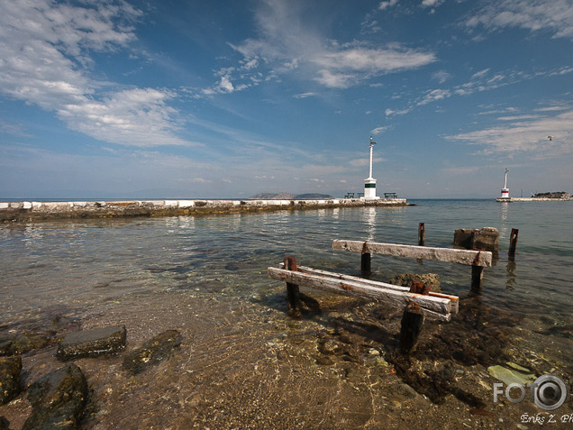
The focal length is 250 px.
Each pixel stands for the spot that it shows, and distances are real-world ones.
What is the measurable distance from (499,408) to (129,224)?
823 inches

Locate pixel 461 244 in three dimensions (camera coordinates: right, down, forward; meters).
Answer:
(7.39, 1.27, 10.22)

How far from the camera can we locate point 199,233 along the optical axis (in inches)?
567

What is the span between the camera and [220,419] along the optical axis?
249cm

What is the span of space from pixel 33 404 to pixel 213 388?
1.68 metres

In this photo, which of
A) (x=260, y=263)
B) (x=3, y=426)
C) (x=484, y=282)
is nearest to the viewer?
(x=3, y=426)

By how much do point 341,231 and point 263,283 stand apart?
32.6 ft

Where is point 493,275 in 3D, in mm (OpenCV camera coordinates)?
(5862, 1719, 6821)

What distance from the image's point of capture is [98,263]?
8.12 metres

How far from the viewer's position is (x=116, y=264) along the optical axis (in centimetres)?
801

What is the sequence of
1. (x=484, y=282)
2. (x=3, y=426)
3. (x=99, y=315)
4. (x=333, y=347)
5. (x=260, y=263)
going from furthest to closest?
(x=260, y=263)
(x=484, y=282)
(x=99, y=315)
(x=333, y=347)
(x=3, y=426)

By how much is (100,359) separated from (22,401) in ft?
2.58

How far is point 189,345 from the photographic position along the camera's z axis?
3745 millimetres

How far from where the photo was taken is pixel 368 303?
516cm

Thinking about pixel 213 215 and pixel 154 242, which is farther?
pixel 213 215

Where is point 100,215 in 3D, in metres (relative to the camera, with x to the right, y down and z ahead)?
(-16.17, 0.04, 23.13)

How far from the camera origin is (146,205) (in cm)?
2542

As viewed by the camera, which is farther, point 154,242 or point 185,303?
point 154,242

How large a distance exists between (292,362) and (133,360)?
208cm

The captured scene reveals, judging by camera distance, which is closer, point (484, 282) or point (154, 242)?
point (484, 282)

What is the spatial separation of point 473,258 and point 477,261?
0.11 metres

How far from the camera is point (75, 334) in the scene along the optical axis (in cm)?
382

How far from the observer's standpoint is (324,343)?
3.77 metres
